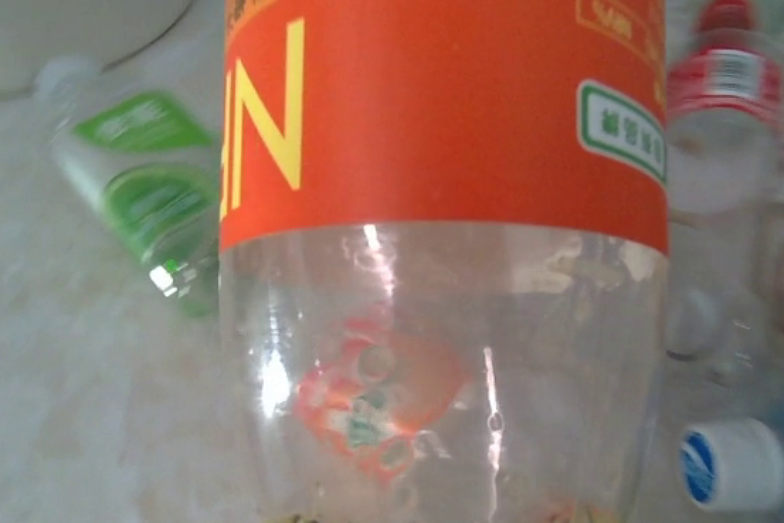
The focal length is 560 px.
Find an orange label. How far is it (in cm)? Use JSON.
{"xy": [504, 111], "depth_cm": 6.2}
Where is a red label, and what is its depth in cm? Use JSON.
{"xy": [733, 77], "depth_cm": 24.3}
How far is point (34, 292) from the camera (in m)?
0.246
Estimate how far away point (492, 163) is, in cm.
6.1
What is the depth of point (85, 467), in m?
0.210
